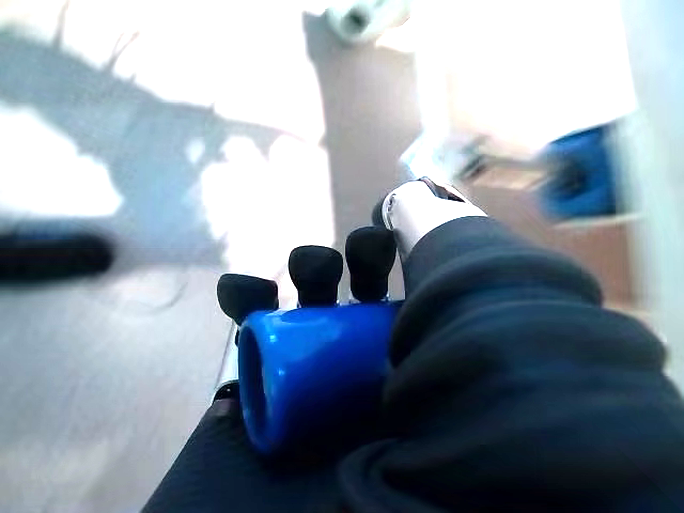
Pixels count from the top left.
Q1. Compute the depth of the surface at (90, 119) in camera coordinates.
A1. approx. 45.6cm

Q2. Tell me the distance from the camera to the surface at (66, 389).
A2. approx. 41.5cm

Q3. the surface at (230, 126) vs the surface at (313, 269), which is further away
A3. the surface at (230, 126)

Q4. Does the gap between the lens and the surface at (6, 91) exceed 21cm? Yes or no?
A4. yes

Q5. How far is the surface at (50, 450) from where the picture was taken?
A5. approx. 40.1cm

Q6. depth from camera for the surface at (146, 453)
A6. approx. 44.5cm

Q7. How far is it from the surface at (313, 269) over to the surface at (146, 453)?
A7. approx. 48.9cm

